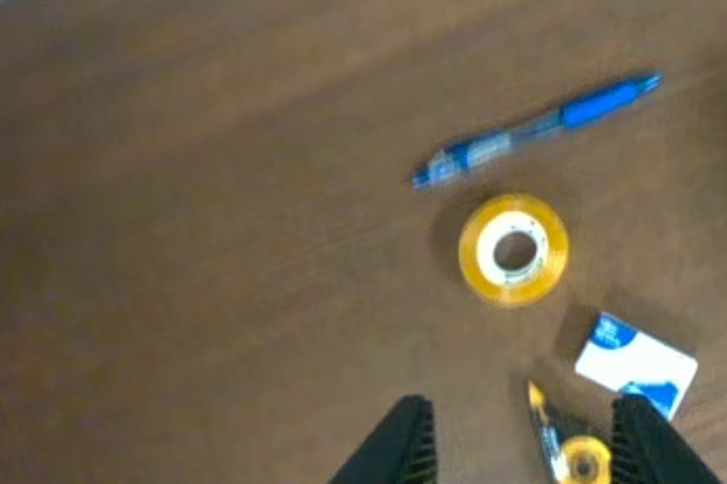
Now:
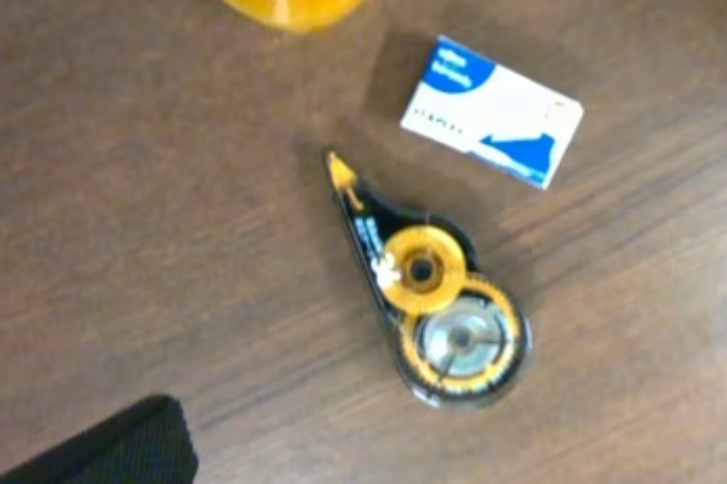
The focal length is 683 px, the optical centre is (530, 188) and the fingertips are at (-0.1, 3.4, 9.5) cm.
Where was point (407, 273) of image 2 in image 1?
[574, 469]
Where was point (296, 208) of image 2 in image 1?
[506, 416]
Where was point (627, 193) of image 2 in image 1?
out of view
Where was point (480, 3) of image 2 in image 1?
[631, 286]
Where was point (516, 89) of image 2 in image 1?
[650, 348]
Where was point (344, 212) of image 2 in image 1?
[536, 422]
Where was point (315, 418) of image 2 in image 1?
out of view
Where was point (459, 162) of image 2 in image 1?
[612, 394]
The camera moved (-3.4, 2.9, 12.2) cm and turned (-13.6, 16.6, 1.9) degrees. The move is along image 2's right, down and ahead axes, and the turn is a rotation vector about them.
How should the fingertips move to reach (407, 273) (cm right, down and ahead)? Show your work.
In image 1: (574, 469)
Lens distortion: small, but the shift is too small to rely on once the turn is undone
Depth ≈ 22.3 cm
Right of the camera = (x - centre x) × depth / focal length = (407 - 530) × 22.3 / 683 = -4.0 cm
Down from the camera = (y - centre y) × depth / focal length = (273 - 188) × 22.3 / 683 = 2.8 cm
From the fingertips = (right, down, depth) - fingertips = (-4.0, 2.8, 22.3) - (-0.1, 3.4, 9.5) = (-3.9, -0.6, 12.8) cm
Would the fingertips close on that exact spot? no
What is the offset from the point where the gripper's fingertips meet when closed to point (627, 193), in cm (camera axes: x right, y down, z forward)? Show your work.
In image 1: out of view, so can't triangulate
Depth ≈ 24.5 cm
Right of the camera = (x - centre x) × depth / focal length = (627 - 530) × 24.5 / 683 = 3.5 cm
Down from the camera = (y - centre y) × depth / focal length = (193 - 188) × 24.5 / 683 = 0.2 cm
From the fingertips = (right, down, depth) - fingertips = (3.5, 0.2, 24.5) - (-0.1, 3.4, 9.5) = (3.6, -3.2, 15.0) cm
Would the fingertips close on that exact spot? no
